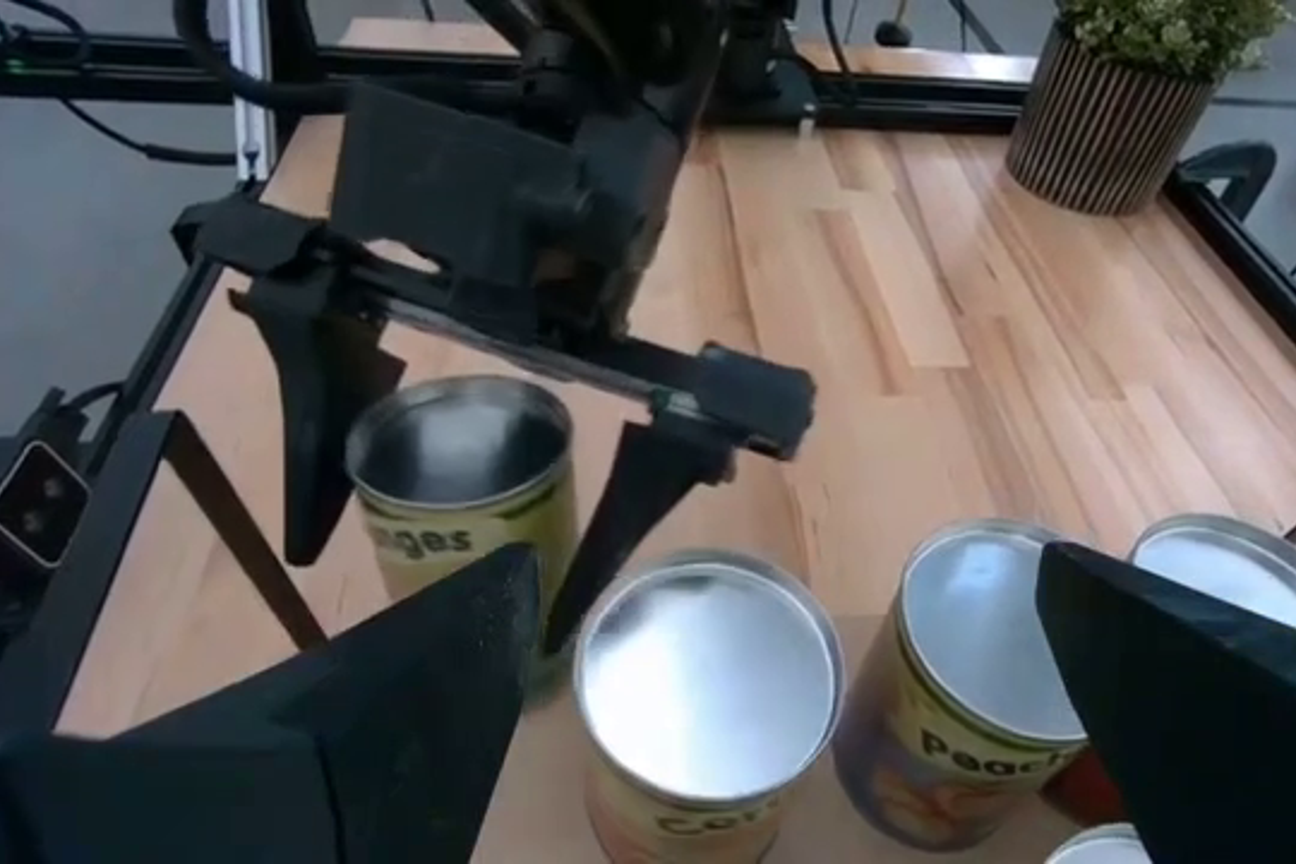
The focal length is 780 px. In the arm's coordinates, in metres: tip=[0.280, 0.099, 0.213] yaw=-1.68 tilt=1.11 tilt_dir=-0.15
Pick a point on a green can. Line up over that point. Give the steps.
Green can: at (459, 519)
Where the gripper would land: (741, 794)
Gap right in the picture ≈ -0.079 m
Gap up in the picture ≈ 0.072 m
Picture right, in the arm's axes = (cos(yaw), sin(yaw)) = (cos(-1.68), sin(-1.68)) = (-0.109, -0.994)
Picture up, in the arm's axes = (-sin(yaw), cos(yaw)) = (0.994, -0.109)
Move = gap right * picture right + gap up * picture up = -0.079 * (-0.109, -0.994) + 0.072 * (0.994, -0.109) = (0.080, 0.071) m
Goal = tip + move = (0.280, 0.099) + (0.080, 0.071) = (0.360, 0.170) m
Length of the move = sqrt(0.080^2 + 0.071^2) = 0.107 m
Lined up to begin with (within 0.02 m)? 0.107 >= 0.02, so no
